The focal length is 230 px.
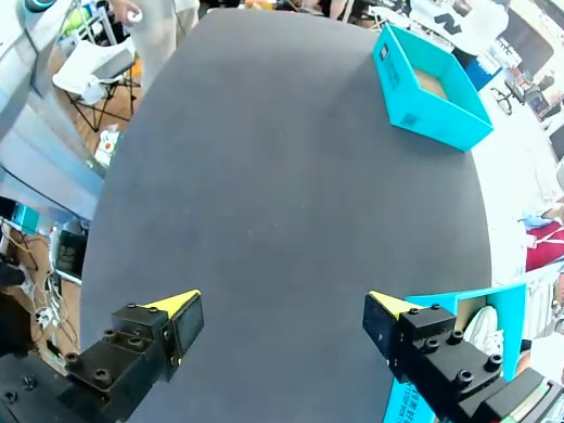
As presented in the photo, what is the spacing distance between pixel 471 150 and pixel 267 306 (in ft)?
2.457

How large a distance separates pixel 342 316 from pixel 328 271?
8.4 centimetres

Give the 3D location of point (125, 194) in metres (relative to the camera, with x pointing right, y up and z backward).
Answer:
(-0.318, 0.034, -0.384)

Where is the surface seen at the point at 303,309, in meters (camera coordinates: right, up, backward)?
(0.035, -0.164, -0.356)

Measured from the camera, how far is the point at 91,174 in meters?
0.586

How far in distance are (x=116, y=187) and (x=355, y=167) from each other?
504 mm

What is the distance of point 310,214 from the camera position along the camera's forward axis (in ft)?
1.342

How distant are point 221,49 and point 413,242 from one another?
28.60 inches

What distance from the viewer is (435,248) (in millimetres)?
413

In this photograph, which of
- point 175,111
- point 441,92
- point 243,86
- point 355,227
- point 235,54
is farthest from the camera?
point 441,92

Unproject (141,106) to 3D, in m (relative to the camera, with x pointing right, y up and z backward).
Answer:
(-0.356, 0.265, -0.454)

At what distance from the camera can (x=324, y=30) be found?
635 millimetres

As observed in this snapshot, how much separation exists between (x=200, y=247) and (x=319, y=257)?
0.677 feet

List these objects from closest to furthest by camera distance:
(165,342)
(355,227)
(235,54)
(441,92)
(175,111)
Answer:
1. (165,342)
2. (355,227)
3. (175,111)
4. (235,54)
5. (441,92)

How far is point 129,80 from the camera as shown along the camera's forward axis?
1.218 m

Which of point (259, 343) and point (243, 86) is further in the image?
point (243, 86)

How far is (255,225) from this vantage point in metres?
0.393

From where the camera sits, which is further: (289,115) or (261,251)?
(289,115)

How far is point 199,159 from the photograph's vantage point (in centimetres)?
42.2

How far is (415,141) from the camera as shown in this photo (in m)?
0.498

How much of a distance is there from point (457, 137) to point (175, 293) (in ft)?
2.508

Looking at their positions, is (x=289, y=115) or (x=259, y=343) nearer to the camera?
(x=259, y=343)

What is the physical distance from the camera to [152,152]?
1.371 feet
